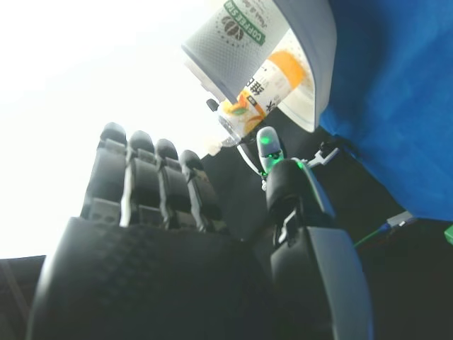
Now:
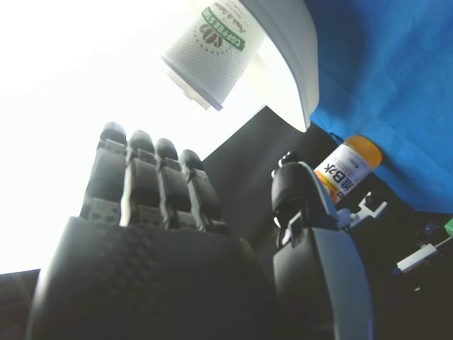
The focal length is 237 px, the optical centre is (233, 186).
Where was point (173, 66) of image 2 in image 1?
[193, 56]
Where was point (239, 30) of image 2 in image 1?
[261, 24]
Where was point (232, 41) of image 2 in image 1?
[253, 35]
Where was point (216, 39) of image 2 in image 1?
[237, 32]
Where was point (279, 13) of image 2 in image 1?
[305, 10]
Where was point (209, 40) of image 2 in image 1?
[231, 32]
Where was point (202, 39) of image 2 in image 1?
[223, 30]
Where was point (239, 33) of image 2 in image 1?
[261, 28]
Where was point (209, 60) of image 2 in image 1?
[229, 52]
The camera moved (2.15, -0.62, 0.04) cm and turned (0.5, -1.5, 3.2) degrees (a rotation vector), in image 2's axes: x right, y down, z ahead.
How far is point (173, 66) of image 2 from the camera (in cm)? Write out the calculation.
In image 1: (193, 56)
Lens distortion: small
Without the rotation = (193, 56) rotated by (-0.5, 1.5, -3.2) degrees = (192, 61)
Disparity in x = 192 - 173 = 19 px
Pixels from centre = 192 - 233 = -41 px
Depth = (focal length * move right - pixels from centre * move ahead) / disparity = (237 * 2.15 - (-41) * 0.04) / 19 = (509.55 - (-1.64)) / 19 = 511.19 / 19 = 26.9 cm
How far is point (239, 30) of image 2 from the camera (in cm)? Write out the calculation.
In image 1: (261, 24)
Lens distortion: small
Without the rotation = (261, 24) rotated by (-0.5, 1.5, -3.2) degrees = (258, 25)
Disparity in x = 258 - 239 = 19 px
Pixels from centre = 258 - 233 = 25 px
Depth = (focal length * move right - pixels from centre * move ahead) / disparity = (237 * 2.15 - 25 * 0.04) / 19 = (509.55 - 1) / 19 = 508.55 / 19 = 26.8 cm
